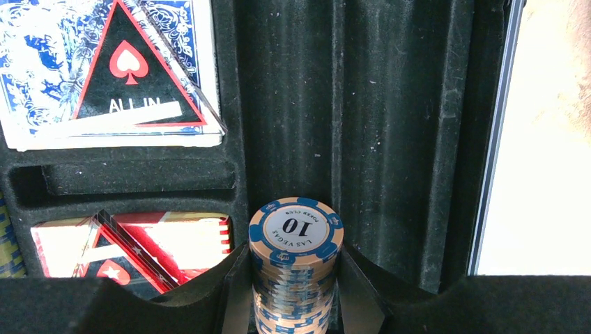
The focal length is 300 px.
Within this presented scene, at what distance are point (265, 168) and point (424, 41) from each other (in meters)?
0.095

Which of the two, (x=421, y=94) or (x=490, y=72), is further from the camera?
(x=421, y=94)

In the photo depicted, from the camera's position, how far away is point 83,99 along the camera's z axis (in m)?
0.122

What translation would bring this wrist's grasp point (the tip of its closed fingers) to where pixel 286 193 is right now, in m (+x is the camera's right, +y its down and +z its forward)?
(-0.005, -0.024, 0.014)

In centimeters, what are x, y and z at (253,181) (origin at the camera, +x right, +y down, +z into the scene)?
(-2.3, 0.5, 14.9)

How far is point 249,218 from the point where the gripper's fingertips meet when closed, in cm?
2.6

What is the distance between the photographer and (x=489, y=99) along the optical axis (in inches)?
4.68

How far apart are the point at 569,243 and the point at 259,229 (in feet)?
0.700

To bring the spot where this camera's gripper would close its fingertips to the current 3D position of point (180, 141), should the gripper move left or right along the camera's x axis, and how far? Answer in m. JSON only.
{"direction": "left", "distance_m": 0.051}

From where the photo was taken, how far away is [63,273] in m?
0.145

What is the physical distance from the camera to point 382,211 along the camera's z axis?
0.170 m

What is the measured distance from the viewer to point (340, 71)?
0.130m

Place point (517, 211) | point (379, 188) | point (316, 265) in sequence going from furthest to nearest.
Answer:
point (517, 211) > point (379, 188) > point (316, 265)

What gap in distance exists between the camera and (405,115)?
0.150 m

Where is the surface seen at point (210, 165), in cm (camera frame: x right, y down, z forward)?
(-4.7, -0.2, 15.6)

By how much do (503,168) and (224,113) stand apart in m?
0.165

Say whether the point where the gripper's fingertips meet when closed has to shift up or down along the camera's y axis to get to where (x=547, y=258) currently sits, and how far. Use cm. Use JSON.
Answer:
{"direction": "down", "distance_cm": 2.4}

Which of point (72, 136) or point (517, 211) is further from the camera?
point (517, 211)

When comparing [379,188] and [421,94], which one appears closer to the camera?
[421,94]

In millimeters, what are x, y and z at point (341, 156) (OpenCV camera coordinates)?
(20, -7, 151)

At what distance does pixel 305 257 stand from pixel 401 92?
0.306 feet

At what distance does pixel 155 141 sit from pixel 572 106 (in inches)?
8.91

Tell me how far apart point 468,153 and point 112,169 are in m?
0.171

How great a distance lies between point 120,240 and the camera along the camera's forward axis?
136 mm

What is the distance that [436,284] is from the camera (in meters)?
0.155

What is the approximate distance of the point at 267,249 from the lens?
0.114 metres

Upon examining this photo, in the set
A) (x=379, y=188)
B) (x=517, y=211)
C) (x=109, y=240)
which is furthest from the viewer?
(x=517, y=211)
